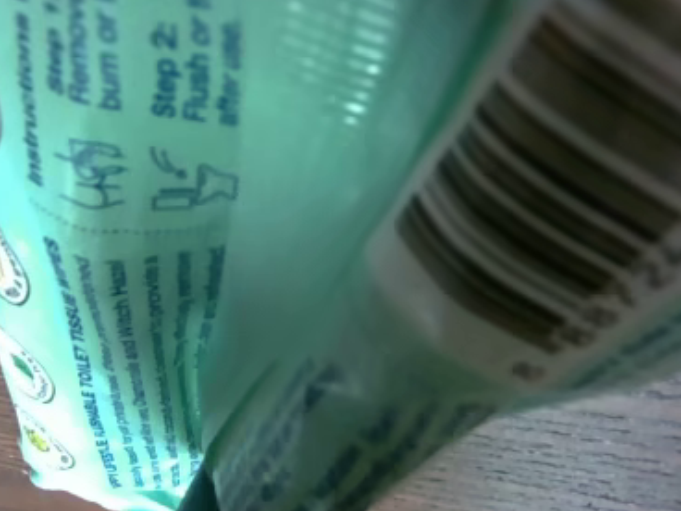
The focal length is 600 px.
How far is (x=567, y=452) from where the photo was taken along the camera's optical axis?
0.307 ft

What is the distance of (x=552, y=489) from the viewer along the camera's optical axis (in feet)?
0.327

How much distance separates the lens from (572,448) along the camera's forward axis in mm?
93

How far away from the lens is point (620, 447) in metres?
0.090

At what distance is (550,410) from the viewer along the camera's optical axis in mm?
89

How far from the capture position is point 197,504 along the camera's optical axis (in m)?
0.072

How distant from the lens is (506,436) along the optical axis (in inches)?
3.75

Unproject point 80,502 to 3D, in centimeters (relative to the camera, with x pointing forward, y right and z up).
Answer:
(16.1, -7.4, -7.0)

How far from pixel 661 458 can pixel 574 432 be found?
0.012m

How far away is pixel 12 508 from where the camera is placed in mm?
181

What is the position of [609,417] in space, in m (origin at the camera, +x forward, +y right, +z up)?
(0.087, 0.037, -0.023)

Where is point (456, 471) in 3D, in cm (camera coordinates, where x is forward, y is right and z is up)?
(10.4, 1.9, -3.7)

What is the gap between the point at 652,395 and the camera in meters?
0.083
